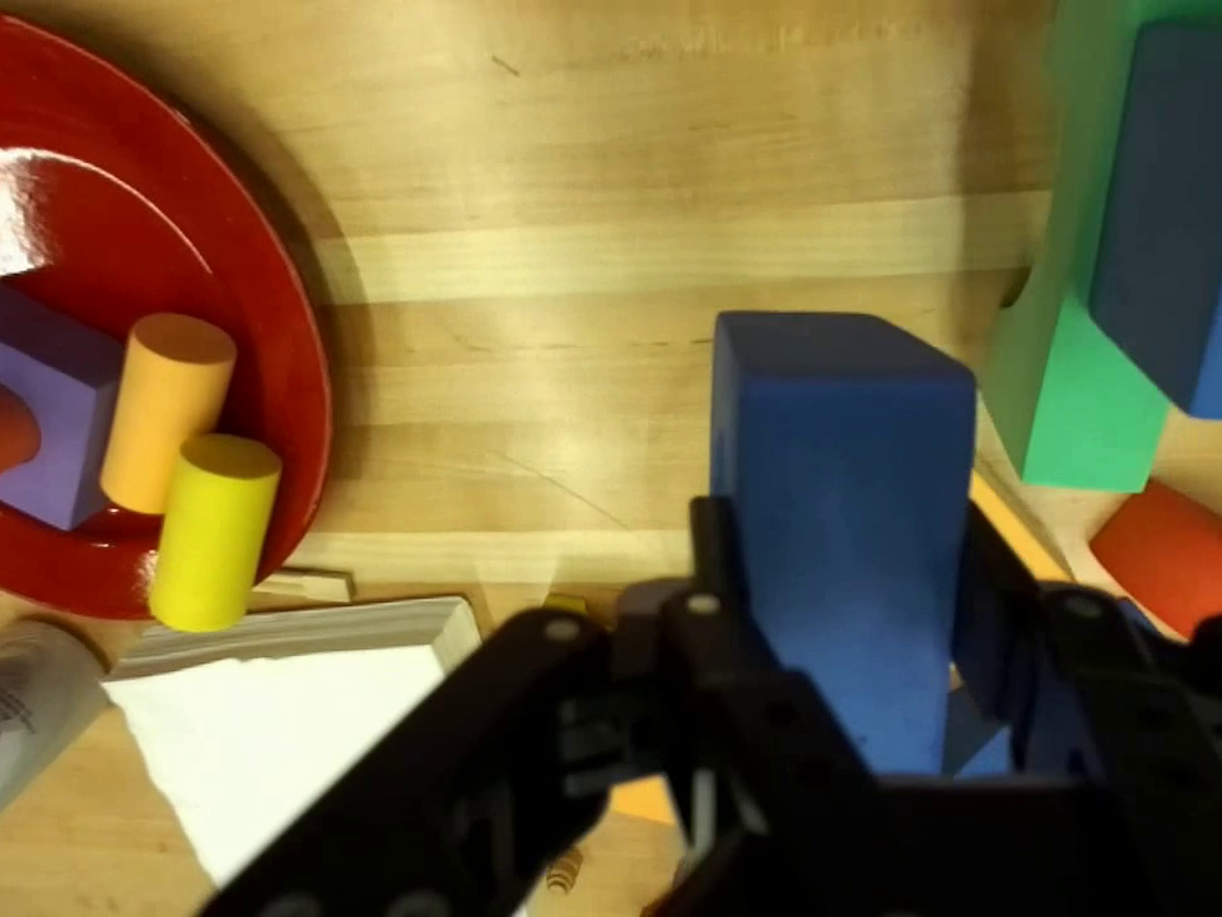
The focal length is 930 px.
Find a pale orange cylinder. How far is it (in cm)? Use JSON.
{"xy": [169, 415], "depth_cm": 36.1}
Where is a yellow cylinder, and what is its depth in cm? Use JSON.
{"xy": [215, 535], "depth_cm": 36.4}
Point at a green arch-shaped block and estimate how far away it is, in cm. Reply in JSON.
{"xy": [1068, 381], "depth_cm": 26.5}
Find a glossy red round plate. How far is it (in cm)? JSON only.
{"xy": [148, 228], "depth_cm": 36.7}
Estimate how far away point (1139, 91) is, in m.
0.224
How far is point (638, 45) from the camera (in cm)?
31.6
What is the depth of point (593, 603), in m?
0.416
